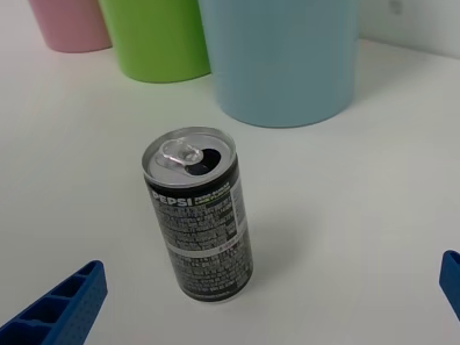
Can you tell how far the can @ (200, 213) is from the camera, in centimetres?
24 cm.

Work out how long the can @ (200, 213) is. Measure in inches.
4 in.

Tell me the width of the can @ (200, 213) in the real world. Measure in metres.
0.05 m.

